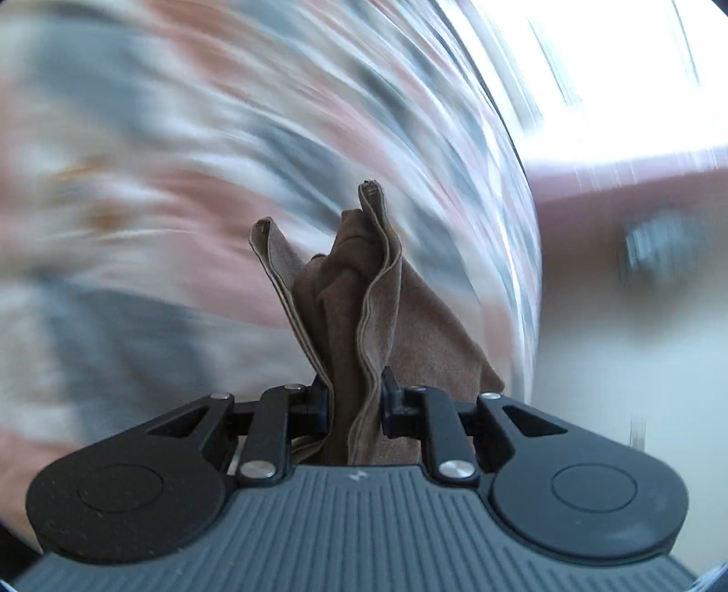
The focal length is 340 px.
I want to know how far the point at 437,41 is from the camera. Report lengths in inches. Answer: 28.8 inches
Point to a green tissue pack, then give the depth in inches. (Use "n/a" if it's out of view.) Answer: n/a
Where in the image can you see the blurred pink-grey patterned fabric? (Use "n/a" if it's out of view.) Answer: 182,160
